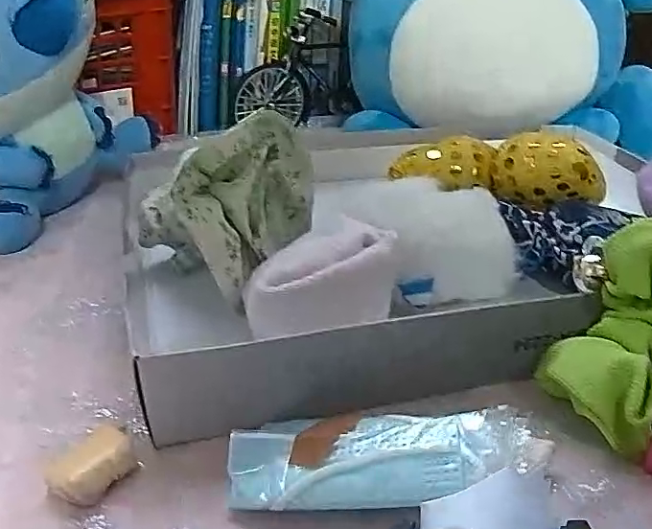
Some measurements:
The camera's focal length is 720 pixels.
(1) So how far away from us is the spot at pixel (371, 520) in this picture? Use a full sentence.
Solution: The spot at pixel (371, 520) has a depth from the camera of 19.5 cm.
(2) Distance between the spot at pixel (512, 372) and the spot at pixel (371, 520) please
Use a full sentence.
Solution: The distance from the spot at pixel (512, 372) to the spot at pixel (371, 520) is 8.8 cm.
(3) What's the as-the-crow-flies distance from the spot at pixel (152, 320) to the spot at pixel (492, 387)? Use a full sentence.
Solution: Measured point to point, the spot at pixel (152, 320) and the spot at pixel (492, 387) are 14.5 cm apart.
(4) In the actual world, the spot at pixel (49, 407) is how far from the spot at pixel (565, 190)? Use a full sentence.
Solution: The direct distance between the spot at pixel (49, 407) and the spot at pixel (565, 190) works out to 24.5 cm.
(5) Depth check: which is nearer the camera, the spot at pixel (565, 190) or the spot at pixel (512, 372)? Use a full sentence.
Solution: In this photo, of the spot at pixel (565, 190) and the spot at pixel (512, 372), the one closer to the camera is the spot at pixel (512, 372).
(6) Of the two, the spot at pixel (152, 320) and the spot at pixel (492, 387), which is closest to the camera? Use a full sentence.
Solution: Looking at the spot at pixel (152, 320) and the spot at pixel (492, 387), the camera sits closer to the spot at pixel (492, 387).
(7) The spot at pixel (49, 407) — depth? Use a full sentence.
Solution: Measured from the camera, the spot at pixel (49, 407) is 25.0 cm away.
(8) How far off is the spot at pixel (523, 26) from whoever took this picture? Use a full sentence.
Solution: The estimated depth of the spot at pixel (523, 26) from the camera is 45.2 cm.
